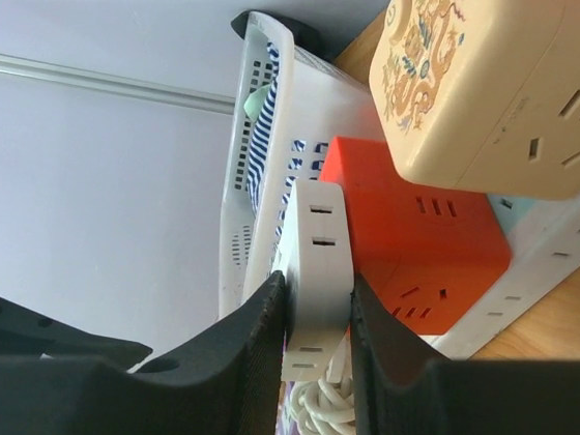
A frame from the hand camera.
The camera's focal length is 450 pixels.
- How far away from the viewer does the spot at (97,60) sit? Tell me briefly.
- Close to 76.9 cm.
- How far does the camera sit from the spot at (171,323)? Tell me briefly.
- Looks like 94.4 cm.
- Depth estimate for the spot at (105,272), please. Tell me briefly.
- That's 91.6 cm.
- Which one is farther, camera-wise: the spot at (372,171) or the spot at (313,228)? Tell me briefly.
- Probably the spot at (372,171).
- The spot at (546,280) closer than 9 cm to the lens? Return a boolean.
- false
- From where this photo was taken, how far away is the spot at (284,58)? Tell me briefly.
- Looks like 21.8 cm.
